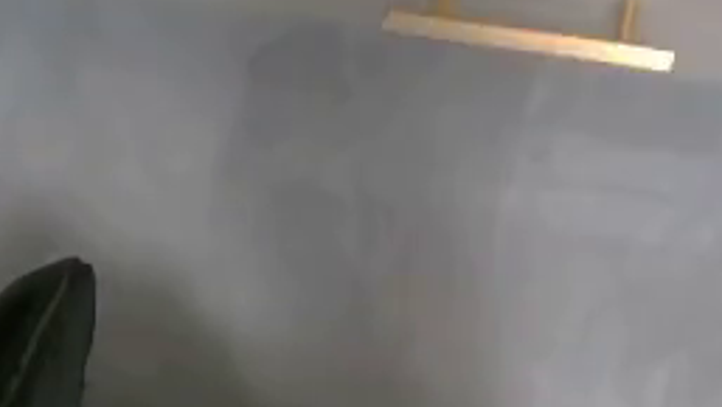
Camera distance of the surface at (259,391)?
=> 68.4 cm
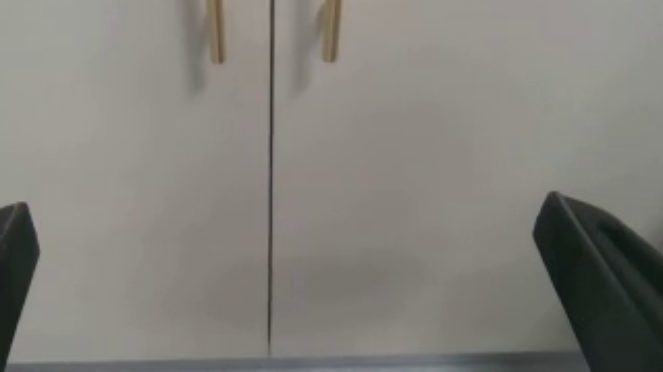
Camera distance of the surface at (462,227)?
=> 67.9 cm
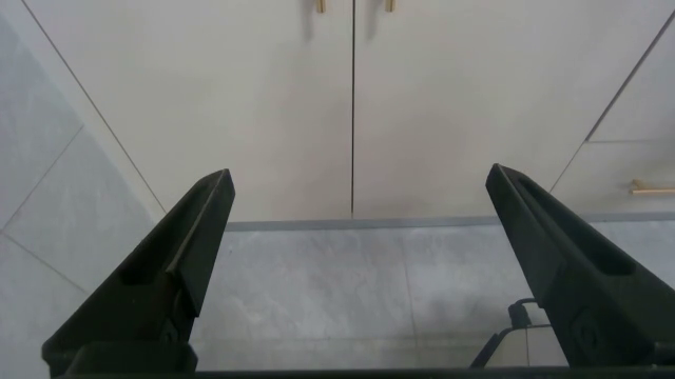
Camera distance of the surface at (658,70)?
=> 48.8 cm
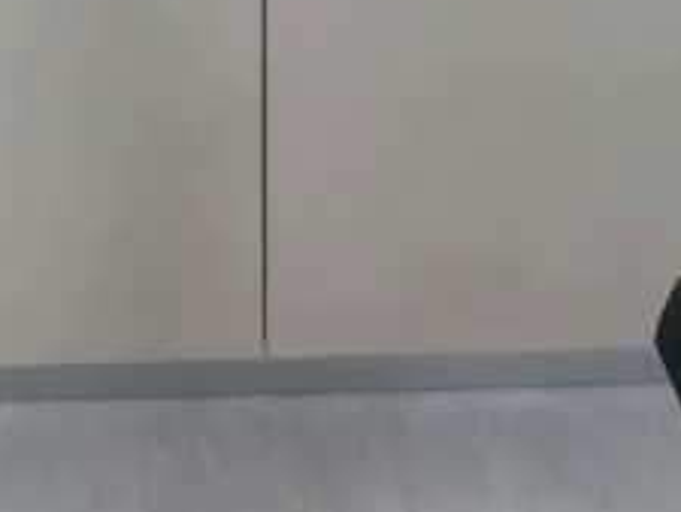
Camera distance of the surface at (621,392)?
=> 92.2 cm
